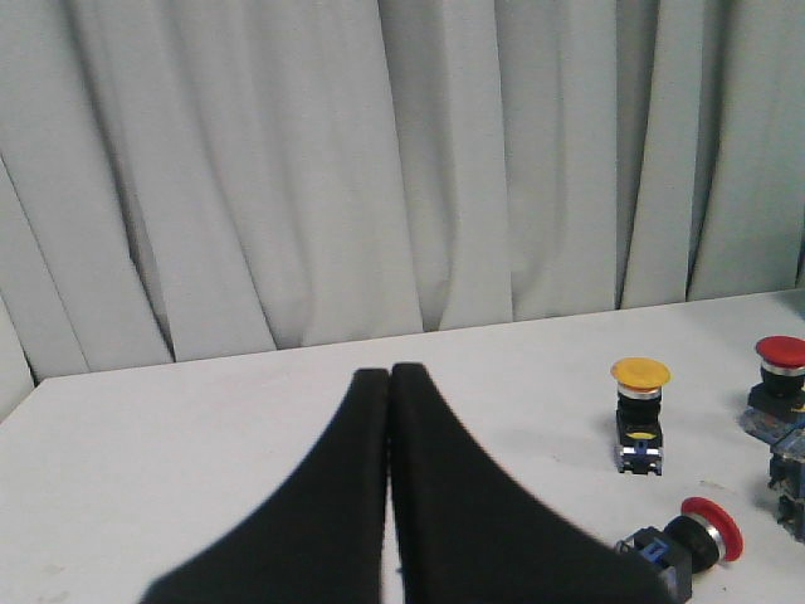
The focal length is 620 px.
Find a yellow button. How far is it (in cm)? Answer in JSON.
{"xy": [640, 373], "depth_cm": 42.9}
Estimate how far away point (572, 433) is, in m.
0.506
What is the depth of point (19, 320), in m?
0.638
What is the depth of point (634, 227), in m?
0.664
